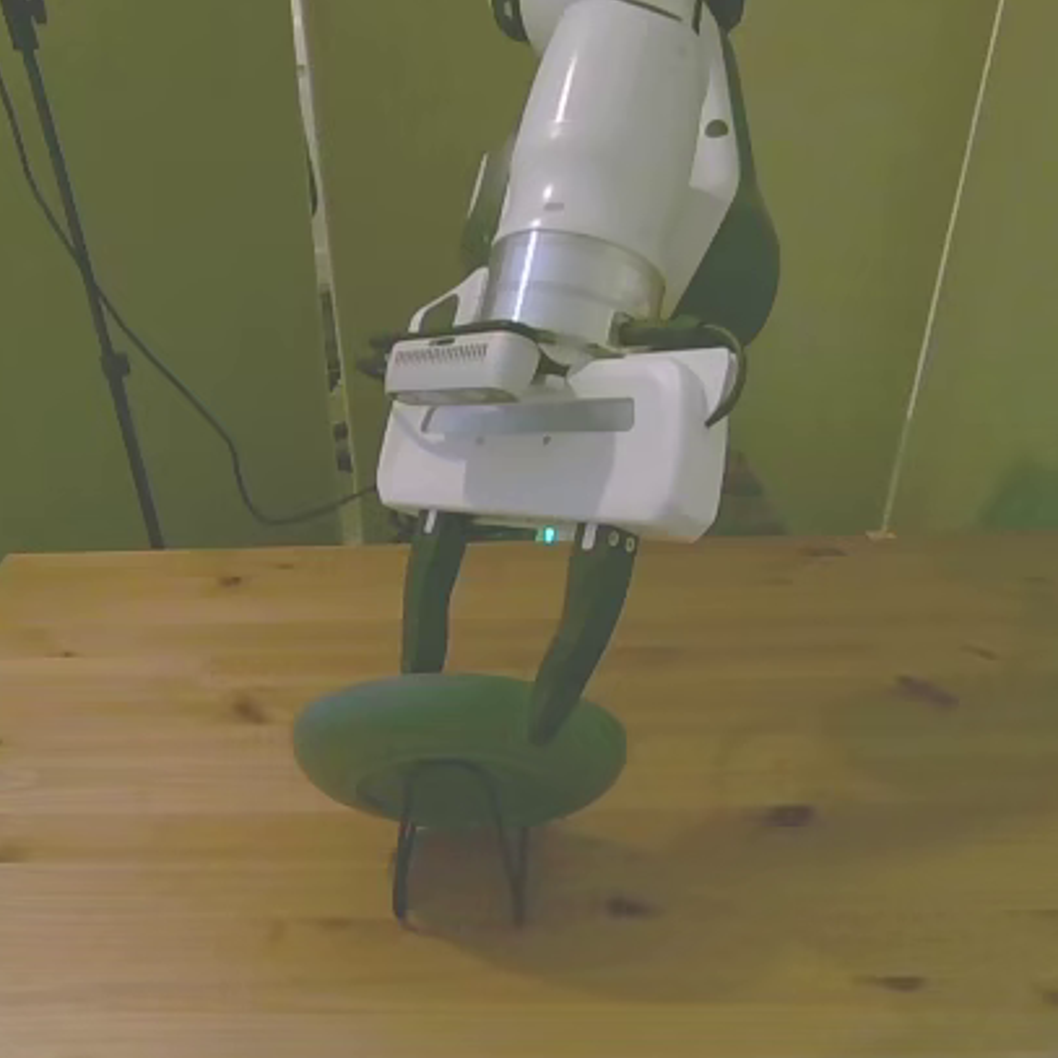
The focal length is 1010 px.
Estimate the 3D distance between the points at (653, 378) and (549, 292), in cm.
6.7
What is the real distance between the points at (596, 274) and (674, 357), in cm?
6.2
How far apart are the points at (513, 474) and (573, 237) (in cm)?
10.8
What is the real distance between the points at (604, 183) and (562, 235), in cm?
3.1
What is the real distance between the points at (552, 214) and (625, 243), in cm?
3.5
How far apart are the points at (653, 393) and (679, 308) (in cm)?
16.0
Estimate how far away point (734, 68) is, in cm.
63.1
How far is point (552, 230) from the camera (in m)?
0.45
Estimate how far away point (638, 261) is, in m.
0.46
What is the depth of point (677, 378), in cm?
41.4
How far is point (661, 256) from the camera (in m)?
0.47
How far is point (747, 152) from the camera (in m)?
0.60
